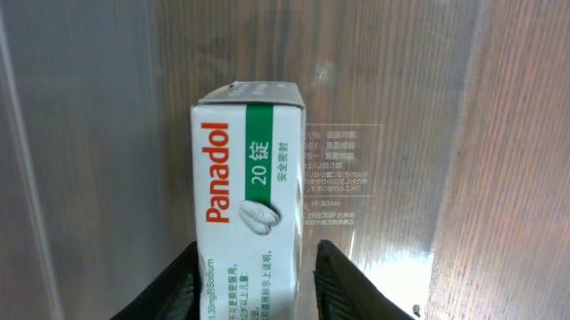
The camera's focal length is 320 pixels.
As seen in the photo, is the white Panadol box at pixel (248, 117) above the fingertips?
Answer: Yes
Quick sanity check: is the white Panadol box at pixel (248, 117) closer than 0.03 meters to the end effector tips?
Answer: No
